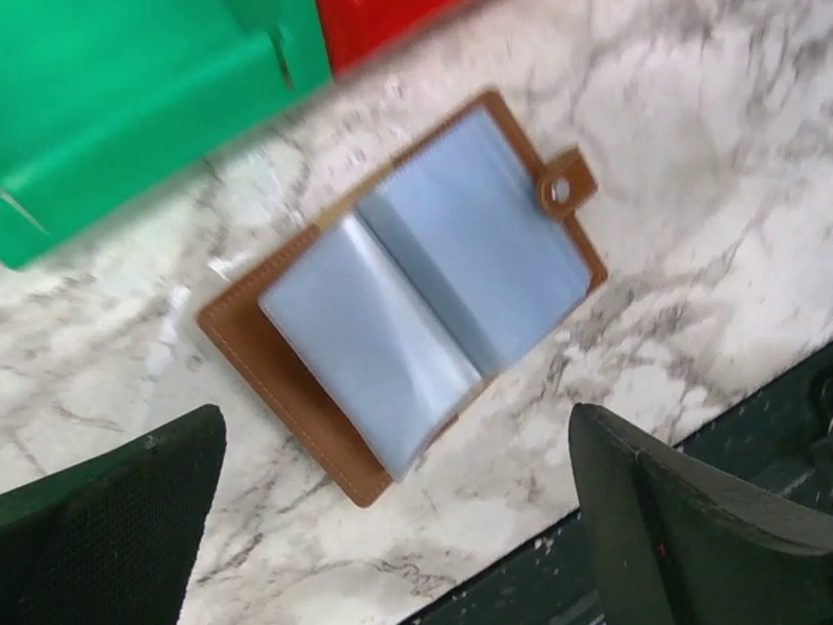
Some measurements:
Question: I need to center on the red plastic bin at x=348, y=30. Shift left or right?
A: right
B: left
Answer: B

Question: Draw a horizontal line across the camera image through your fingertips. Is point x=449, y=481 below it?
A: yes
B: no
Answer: A

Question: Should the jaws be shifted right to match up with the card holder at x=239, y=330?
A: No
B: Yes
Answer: A

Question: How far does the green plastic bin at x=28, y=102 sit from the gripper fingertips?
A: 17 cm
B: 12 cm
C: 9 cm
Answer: A

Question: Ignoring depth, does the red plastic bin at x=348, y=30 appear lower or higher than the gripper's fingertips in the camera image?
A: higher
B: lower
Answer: A

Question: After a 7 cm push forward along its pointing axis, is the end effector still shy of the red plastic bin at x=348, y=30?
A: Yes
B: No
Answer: A

